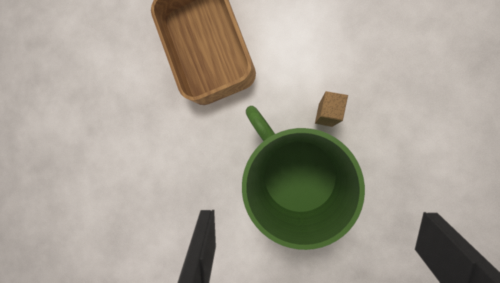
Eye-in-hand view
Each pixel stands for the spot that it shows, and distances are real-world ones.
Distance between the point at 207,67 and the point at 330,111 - 6.0 inches
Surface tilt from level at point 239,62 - 0 deg
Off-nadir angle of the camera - 9 deg
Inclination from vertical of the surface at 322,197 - 90 deg
